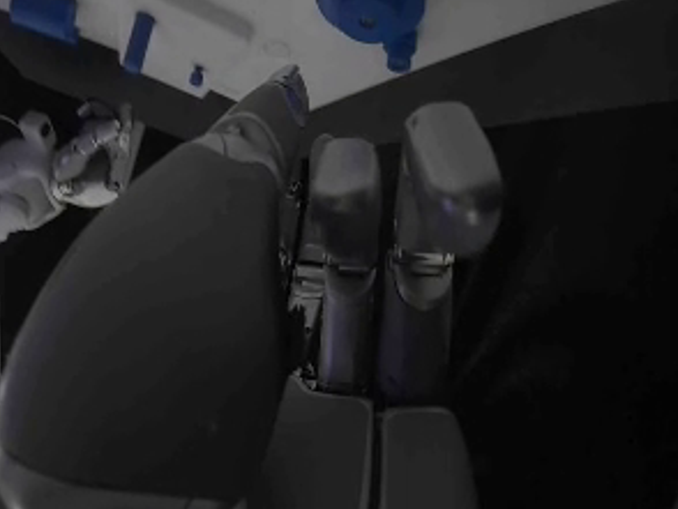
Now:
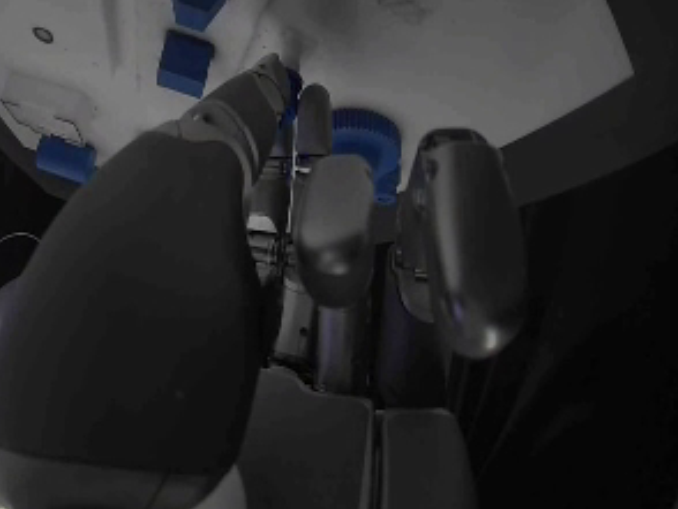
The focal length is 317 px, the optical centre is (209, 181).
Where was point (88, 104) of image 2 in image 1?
out of view
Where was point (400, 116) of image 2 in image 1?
out of view
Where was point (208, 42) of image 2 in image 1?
out of view
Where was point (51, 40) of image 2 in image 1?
out of view
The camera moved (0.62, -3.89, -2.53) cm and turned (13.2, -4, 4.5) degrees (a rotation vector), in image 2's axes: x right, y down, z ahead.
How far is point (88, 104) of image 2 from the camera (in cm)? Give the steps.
Match in image 1: out of view, so can't triangulate
Estimated depth ≈ 23.9 cm
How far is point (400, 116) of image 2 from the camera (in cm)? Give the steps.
Match in image 1: out of view, so can't triangulate
Estimated depth ≈ 15.8 cm
